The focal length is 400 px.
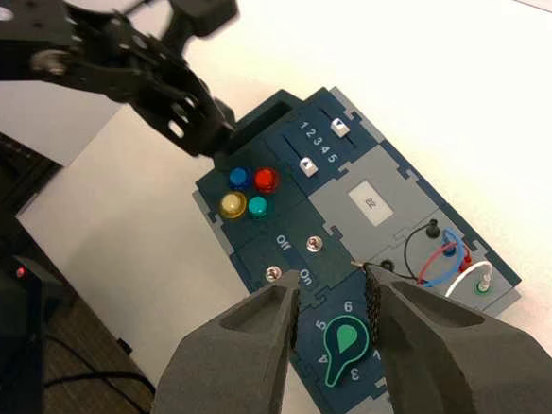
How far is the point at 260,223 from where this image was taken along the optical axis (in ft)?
1.485

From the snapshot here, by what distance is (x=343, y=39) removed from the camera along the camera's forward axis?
60.7cm

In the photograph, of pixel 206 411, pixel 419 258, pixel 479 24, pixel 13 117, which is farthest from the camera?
pixel 13 117

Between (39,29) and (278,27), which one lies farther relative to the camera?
(278,27)

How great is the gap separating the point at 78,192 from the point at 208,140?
16.56 inches

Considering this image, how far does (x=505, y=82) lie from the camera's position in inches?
19.37

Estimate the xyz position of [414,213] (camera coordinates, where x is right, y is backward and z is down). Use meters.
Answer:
(0.140, -0.396, 0.006)

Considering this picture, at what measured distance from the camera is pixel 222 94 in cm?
65.3

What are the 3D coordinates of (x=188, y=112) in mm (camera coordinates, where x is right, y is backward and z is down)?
(-78, -373, -85)

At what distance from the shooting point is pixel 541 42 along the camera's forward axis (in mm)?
494

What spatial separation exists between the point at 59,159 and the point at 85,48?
1.476 ft

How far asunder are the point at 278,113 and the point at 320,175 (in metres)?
0.114

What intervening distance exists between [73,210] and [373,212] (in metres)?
0.508

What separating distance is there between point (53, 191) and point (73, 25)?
490mm

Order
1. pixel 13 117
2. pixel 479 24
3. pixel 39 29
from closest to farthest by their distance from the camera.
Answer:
1. pixel 39 29
2. pixel 479 24
3. pixel 13 117

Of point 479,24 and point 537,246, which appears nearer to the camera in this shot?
point 537,246

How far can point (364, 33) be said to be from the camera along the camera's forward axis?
1.960 feet

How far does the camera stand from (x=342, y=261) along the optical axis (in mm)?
405

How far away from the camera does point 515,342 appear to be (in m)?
0.075

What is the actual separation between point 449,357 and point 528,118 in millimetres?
499

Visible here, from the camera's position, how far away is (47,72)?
0.280m

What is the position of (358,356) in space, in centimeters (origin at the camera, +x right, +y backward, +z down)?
(7.3, -34.7, 13.3)

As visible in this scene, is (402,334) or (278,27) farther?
(278,27)
